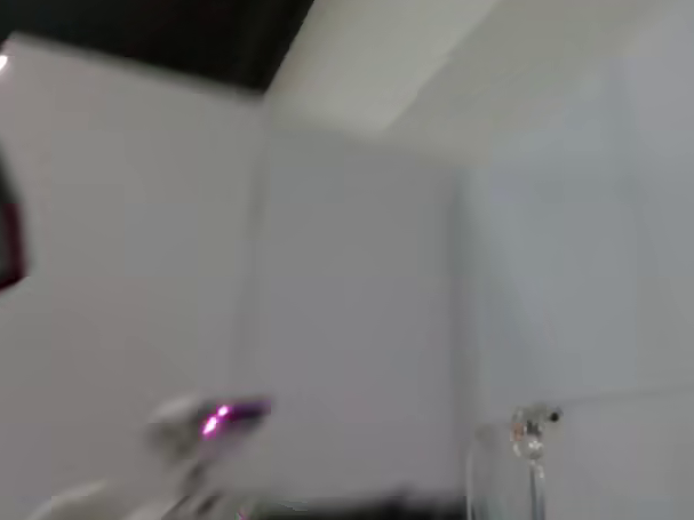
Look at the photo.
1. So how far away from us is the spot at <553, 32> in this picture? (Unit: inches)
~44.6 in
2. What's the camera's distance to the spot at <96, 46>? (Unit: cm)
~328.8 cm
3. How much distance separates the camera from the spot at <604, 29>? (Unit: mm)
~1026 mm
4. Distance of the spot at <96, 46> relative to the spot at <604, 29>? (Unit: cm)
~282.2 cm
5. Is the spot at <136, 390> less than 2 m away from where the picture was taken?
Yes
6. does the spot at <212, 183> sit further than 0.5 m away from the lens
Yes
